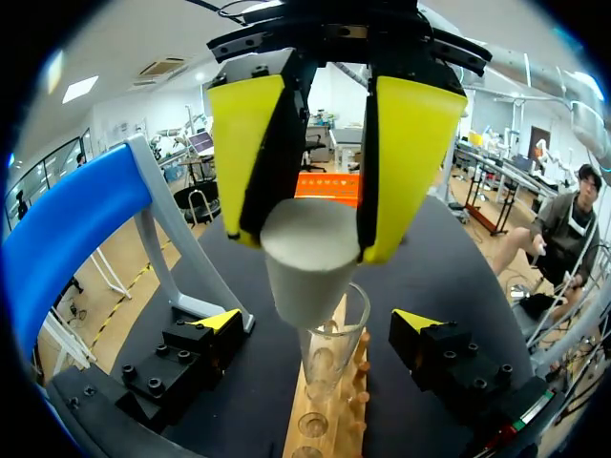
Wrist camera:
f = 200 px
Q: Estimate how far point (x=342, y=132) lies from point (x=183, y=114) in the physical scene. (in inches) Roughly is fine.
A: 191
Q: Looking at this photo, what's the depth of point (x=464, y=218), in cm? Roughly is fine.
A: 184
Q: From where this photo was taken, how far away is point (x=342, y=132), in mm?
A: 2136
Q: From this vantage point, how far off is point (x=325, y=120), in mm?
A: 3381
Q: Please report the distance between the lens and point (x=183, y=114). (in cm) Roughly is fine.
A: 391
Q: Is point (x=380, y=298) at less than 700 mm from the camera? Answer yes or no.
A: Yes.
